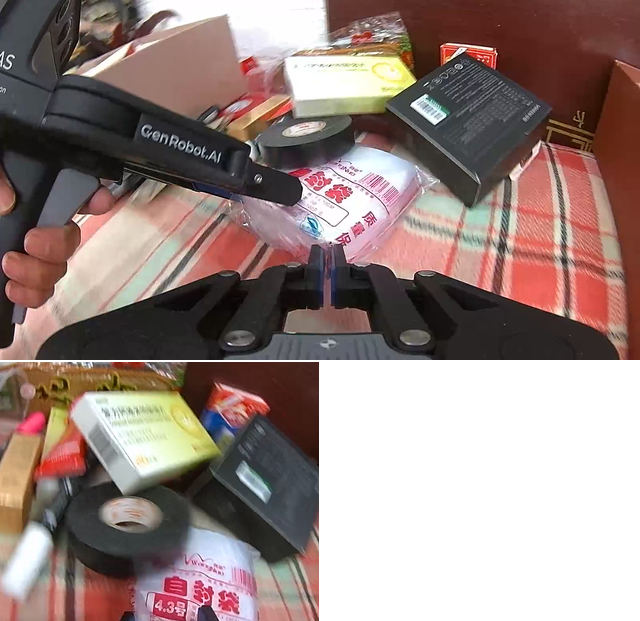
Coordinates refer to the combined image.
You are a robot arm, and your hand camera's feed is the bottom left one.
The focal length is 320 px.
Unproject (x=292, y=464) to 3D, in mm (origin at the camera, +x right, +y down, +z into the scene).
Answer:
(117, -27, 266)

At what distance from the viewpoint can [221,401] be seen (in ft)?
1.04

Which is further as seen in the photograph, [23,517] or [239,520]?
[239,520]

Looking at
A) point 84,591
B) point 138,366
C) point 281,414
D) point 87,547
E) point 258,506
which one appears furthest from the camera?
point 281,414

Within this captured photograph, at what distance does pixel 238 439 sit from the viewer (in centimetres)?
25.1

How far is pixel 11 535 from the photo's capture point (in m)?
0.19

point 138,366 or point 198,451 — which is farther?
point 138,366

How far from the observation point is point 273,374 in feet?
1.02

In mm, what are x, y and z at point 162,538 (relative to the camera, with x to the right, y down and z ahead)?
(2, 25, 169)

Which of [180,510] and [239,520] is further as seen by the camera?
[239,520]

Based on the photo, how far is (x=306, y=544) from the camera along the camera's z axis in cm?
23.2

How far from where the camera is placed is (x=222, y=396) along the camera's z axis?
0.32 meters

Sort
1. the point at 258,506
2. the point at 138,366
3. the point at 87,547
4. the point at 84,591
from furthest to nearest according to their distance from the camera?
the point at 138,366, the point at 258,506, the point at 84,591, the point at 87,547

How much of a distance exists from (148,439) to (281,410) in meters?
0.21

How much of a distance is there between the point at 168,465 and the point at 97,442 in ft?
0.16

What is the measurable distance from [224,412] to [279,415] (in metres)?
0.08

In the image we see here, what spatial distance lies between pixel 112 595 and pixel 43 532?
2.26 inches

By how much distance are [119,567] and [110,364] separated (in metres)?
0.20

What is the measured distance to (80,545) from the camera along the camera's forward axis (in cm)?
16.4

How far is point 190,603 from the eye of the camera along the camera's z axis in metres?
0.14

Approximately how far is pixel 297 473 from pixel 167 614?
18.8cm

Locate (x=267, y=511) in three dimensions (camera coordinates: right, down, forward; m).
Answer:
(0.082, 0.014, 0.231)

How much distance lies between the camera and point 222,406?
318 millimetres
